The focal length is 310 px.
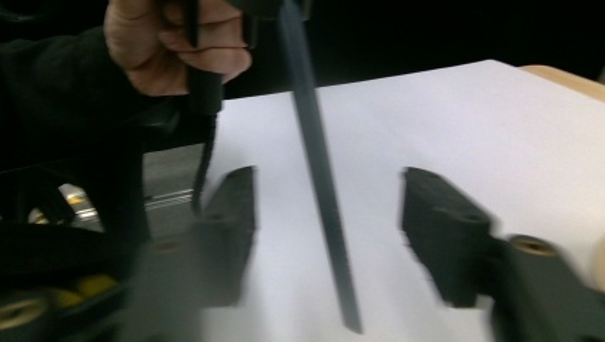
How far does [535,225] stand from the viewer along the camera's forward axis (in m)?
0.246

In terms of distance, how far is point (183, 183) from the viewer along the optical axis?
5.224 ft

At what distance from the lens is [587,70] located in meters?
1.045

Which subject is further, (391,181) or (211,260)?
(391,181)

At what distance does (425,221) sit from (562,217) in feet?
0.807

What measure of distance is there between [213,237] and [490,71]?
0.588 metres

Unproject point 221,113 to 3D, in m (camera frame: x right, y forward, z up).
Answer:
(-0.130, 0.503, 0.092)

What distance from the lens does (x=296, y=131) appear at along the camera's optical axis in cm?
41.6

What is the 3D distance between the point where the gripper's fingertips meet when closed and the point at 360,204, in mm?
183

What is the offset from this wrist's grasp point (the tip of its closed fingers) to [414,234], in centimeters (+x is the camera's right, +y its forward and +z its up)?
(2.4, -2.2, -1.2)

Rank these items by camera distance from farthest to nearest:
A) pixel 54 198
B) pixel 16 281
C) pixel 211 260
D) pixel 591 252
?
pixel 54 198 → pixel 16 281 → pixel 591 252 → pixel 211 260

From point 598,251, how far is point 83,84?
0.401 meters

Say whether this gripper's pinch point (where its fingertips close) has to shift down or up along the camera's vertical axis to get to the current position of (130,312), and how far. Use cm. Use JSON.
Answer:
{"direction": "down", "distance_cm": 1.8}

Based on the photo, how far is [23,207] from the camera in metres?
1.099

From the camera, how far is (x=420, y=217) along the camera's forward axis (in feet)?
0.280

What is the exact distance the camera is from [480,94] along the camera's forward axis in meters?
0.449

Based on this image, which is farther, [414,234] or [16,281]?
[16,281]

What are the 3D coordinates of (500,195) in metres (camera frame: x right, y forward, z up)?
(0.178, 0.278, -0.024)

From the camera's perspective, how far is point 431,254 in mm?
83

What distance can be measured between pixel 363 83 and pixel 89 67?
0.407 m

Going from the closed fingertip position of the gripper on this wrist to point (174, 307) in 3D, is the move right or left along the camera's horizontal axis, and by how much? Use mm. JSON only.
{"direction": "left", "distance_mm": 31}

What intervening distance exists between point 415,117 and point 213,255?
0.395 metres

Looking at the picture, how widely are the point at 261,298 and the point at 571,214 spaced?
0.844 feet

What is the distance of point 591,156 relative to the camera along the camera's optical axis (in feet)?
1.013

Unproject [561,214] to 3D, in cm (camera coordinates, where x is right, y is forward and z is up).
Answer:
(21.3, 25.3, -3.7)

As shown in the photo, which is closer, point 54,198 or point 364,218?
point 364,218

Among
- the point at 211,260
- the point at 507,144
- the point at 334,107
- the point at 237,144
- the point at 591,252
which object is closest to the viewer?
the point at 211,260
